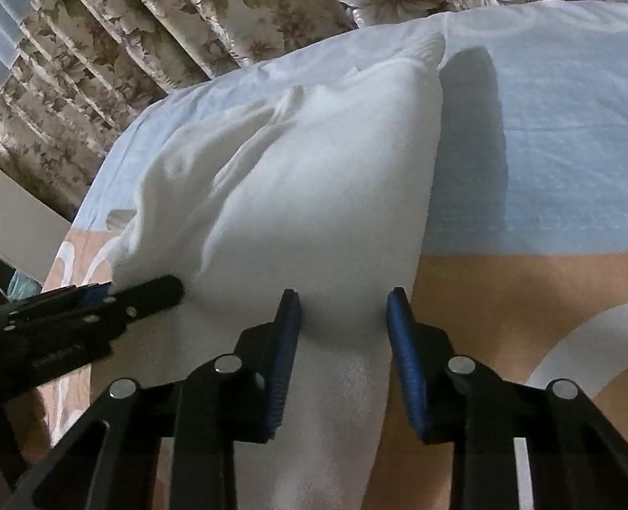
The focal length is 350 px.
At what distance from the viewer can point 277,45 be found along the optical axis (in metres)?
0.538

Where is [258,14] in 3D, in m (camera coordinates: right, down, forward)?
(-0.101, -0.399, 0.486)

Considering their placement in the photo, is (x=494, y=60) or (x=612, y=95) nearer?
(x=612, y=95)

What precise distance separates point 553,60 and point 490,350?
20.1cm

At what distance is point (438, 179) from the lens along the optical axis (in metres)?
0.185

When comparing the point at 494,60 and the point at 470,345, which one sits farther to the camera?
the point at 494,60

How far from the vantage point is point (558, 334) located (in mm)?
120

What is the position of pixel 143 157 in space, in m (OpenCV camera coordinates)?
(-0.227, -0.121, 0.410)

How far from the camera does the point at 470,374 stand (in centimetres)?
7.3

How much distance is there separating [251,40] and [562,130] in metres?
0.531

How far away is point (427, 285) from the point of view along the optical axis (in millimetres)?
163

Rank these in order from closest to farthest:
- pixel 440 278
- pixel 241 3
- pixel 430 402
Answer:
pixel 430 402 < pixel 440 278 < pixel 241 3

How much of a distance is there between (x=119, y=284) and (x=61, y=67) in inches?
38.12

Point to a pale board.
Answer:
(20, 219)

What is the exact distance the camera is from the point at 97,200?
0.443m

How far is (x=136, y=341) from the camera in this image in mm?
185

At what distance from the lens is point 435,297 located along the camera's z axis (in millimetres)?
158

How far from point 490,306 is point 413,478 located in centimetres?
8.4
